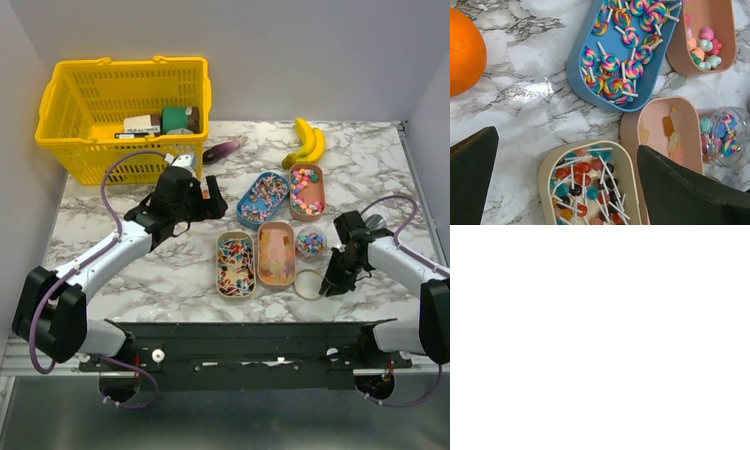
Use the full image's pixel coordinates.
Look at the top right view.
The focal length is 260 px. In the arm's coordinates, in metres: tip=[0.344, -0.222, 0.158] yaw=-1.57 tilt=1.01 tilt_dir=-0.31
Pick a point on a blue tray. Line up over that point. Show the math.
Blue tray: at (623, 38)
Where the gripper would land: (514, 144)
Offset right in the picture ≈ 0.132 m
Offset up in the picture ≈ 0.132 m
Picture right, in the arm's axes = (cos(yaw), sin(yaw)) = (cos(-1.57), sin(-1.57)) = (0.001, -1.000)
Picture up, in the arm's axes = (-sin(yaw), cos(yaw)) = (1.000, 0.001)
Move = offset right × picture right + offset up × picture up = 0.132 × (0.001, -1.000) + 0.132 × (1.000, 0.001) = (0.132, -0.132) m
Goal = tip + move = (0.344, -0.222) + (0.132, -0.132) = (0.476, -0.354) m
Length of the move = √(0.132² + (-0.132)²) = 0.187 m
Lined up before moving (within 0.02 m)? 0.187 ≥ 0.02, so no
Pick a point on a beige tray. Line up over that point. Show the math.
Beige tray: at (594, 208)
Where the gripper would land: (514, 144)
Offset right in the picture ≈ 0.094 m
Offset up in the picture ≈ -0.078 m
Picture right, in the arm's axes = (cos(yaw), sin(yaw)) = (cos(-1.57), sin(-1.57)) = (0.001, -1.000)
Picture up, in the arm's axes = (-sin(yaw), cos(yaw)) = (1.000, 0.001)
Move = offset right × picture right + offset up × picture up = 0.094 × (0.001, -1.000) + (-0.078) × (1.000, 0.001) = (-0.078, -0.094) m
Goal = tip + move = (0.344, -0.222) + (-0.078, -0.094) = (0.266, -0.316) m
Length of the move = √((-0.078)² + (-0.094)²) = 0.122 m
Lined up before moving (within 0.02 m)? 0.122 ≥ 0.02, so no
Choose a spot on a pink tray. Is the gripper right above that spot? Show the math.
Pink tray: at (705, 12)
Where the gripper would land: (514, 144)
Offset right in the picture ≈ 0.287 m
Offset up in the picture ≈ 0.197 m
Picture right, in the arm's axes = (cos(yaw), sin(yaw)) = (cos(-1.57), sin(-1.57)) = (0.001, -1.000)
Picture up, in the arm's axes = (-sin(yaw), cos(yaw)) = (1.000, 0.001)
Move = offset right × picture right + offset up × picture up = 0.287 × (0.001, -1.000) + 0.197 × (1.000, 0.001) = (0.197, -0.287) m
Goal = tip + move = (0.344, -0.222) + (0.197, -0.287) = (0.541, -0.509) m
Length of the move = √(0.197² + (-0.287)²) = 0.348 m
Lined up (within 0.02 m)? 0.348 ≥ 0.02, so no
